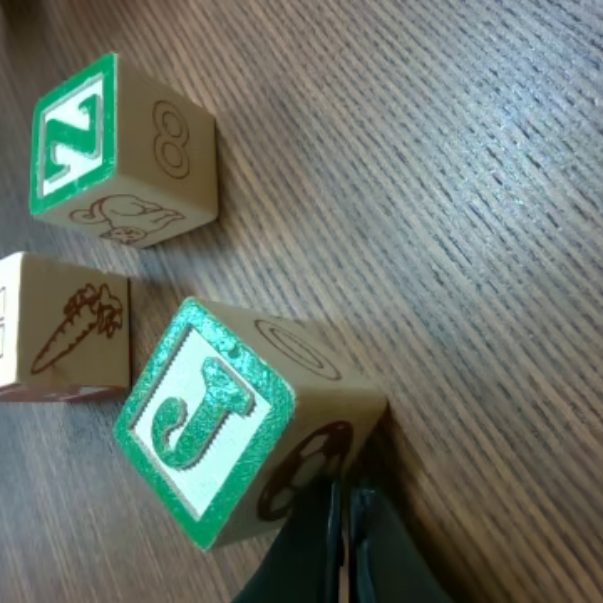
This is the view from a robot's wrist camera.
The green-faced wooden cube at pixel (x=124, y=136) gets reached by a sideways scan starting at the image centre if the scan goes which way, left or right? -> left
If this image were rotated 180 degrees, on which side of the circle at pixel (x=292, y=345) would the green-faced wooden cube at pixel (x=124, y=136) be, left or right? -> right
